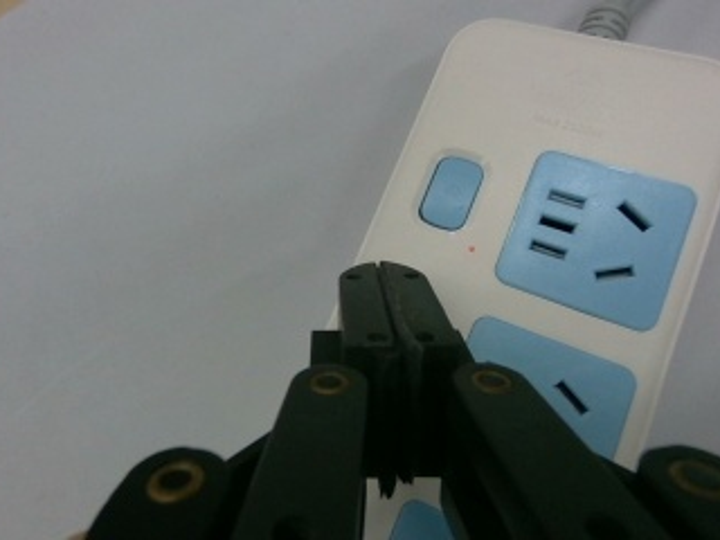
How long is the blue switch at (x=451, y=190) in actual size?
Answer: 0.7 in.
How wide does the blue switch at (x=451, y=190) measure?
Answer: 0.5 in.
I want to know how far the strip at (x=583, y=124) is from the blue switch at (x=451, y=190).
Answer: 1.3 in.
